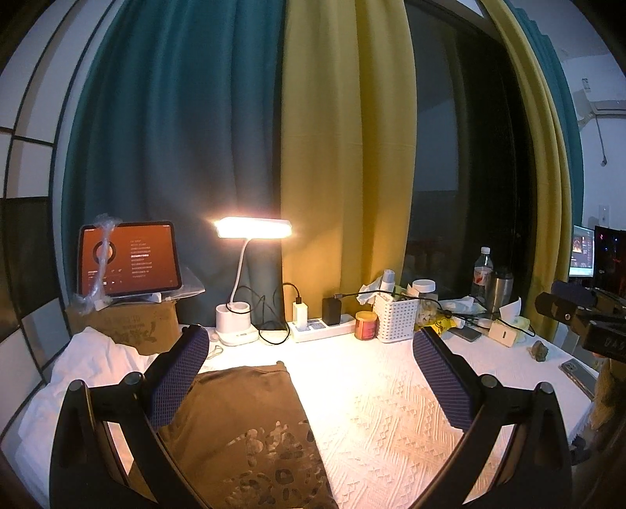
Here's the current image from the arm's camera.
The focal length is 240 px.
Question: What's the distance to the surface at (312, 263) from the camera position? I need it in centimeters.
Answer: Depth: 59.2 cm.

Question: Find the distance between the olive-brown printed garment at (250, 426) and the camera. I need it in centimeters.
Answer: About 27.7 cm.

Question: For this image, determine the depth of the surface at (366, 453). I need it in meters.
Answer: Looks like 0.249 m.

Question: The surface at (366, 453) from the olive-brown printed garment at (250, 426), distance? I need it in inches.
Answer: They're about 6.7 in apart.

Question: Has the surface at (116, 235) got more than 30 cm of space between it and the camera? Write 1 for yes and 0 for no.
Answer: 1

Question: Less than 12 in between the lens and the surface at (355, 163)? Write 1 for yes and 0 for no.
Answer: 0

